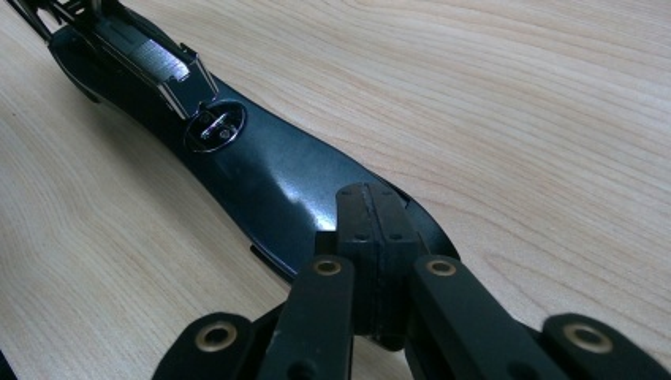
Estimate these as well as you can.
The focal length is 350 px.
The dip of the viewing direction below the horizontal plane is 61 deg.
